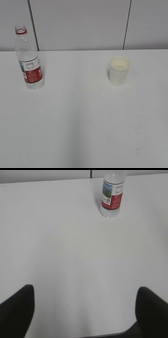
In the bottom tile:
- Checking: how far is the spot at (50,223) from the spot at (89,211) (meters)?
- 0.138 meters
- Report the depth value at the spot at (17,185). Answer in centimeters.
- 68.3 centimeters
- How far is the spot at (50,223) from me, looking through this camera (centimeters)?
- 54.0 centimeters
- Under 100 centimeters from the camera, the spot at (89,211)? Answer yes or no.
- yes
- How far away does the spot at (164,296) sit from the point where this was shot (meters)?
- 0.386 meters
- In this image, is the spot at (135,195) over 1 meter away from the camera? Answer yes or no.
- no
